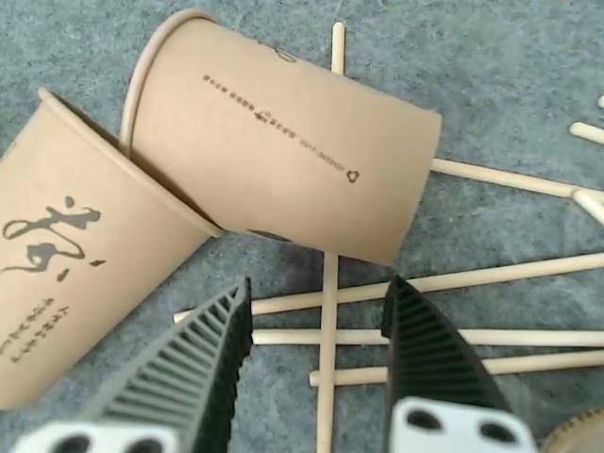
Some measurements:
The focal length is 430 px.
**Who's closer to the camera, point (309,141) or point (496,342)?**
The nearer one is point (309,141).

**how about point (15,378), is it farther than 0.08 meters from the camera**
Yes

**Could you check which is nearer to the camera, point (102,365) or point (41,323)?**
It's point (41,323).

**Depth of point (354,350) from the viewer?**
I'd say 0.170 meters.

